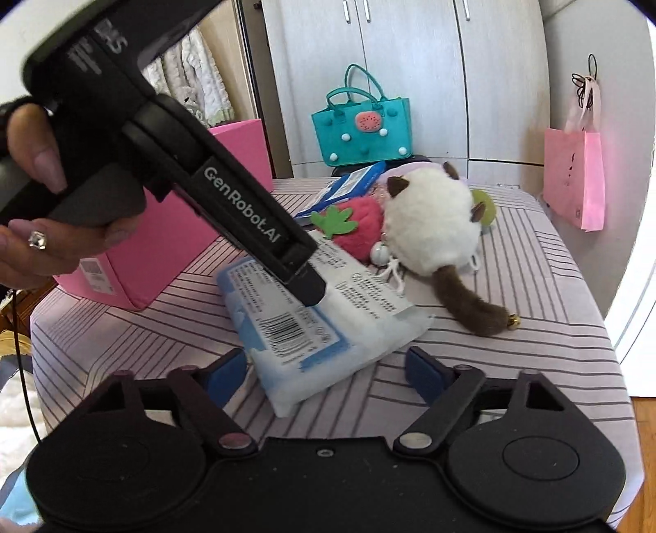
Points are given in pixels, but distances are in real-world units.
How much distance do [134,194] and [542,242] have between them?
12.43 inches

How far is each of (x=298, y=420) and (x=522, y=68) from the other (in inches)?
48.97

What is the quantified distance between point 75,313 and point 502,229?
0.454m

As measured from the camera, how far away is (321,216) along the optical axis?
0.847ft

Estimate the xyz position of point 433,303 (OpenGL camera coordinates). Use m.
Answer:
(0.073, -0.013, -0.196)

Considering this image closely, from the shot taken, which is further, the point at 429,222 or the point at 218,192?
the point at 429,222

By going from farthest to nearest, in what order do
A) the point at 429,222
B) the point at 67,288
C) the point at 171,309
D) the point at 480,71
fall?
the point at 480,71 > the point at 67,288 > the point at 171,309 > the point at 429,222

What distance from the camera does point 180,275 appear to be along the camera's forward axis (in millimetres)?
272

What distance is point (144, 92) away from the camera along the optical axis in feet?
0.255

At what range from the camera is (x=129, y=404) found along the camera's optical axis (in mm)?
63

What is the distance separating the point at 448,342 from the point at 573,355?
0.282ft

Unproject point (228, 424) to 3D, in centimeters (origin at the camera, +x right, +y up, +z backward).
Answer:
(-2.2, -3.2, -6.3)

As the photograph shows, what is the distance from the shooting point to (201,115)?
3.435ft

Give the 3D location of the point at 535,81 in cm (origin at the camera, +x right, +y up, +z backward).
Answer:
(76.2, 73.5, -71.9)

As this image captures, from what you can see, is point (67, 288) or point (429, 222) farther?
point (67, 288)

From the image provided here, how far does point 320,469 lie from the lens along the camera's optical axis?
0.165 ft

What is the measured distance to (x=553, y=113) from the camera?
0.761m

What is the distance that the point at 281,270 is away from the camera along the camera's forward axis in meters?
0.125

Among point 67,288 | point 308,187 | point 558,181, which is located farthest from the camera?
point 558,181

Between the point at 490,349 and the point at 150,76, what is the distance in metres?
1.245

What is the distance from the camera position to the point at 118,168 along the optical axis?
0.296 ft

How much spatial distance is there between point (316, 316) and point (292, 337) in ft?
0.063

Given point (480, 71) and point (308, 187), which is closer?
point (308, 187)
